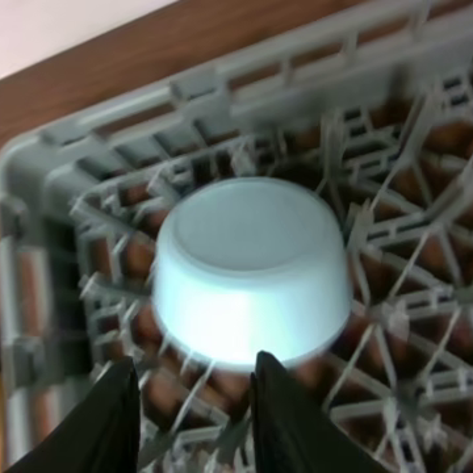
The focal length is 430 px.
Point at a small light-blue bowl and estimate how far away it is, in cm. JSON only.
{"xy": [250, 268], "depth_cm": 20.4}
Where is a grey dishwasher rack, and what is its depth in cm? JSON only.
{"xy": [33, 197], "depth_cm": 31.1}
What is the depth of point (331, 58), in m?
0.264
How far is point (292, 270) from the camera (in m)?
0.203
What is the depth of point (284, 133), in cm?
31.9
